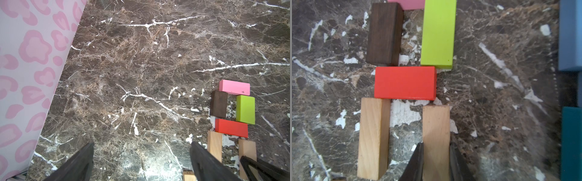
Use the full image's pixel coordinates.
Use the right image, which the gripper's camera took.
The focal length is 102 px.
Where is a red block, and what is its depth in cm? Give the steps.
Pixel: (405, 83)
Edges: (374, 81), (436, 83)
Apparent size = √((436 − 374)² + (83 − 81)²) = 62 px
True size ≈ 6.2 cm
Depth = focal length × true size / apparent size = 102 × 6.2 / 62 = 10.2 cm
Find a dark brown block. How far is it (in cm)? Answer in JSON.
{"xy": [384, 34], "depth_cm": 10.3}
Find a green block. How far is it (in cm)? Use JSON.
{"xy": [438, 34], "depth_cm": 9.4}
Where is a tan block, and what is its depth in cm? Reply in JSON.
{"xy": [373, 138], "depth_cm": 10.1}
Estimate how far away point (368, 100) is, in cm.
10.3
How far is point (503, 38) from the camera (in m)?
0.099
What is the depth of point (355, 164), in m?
0.119
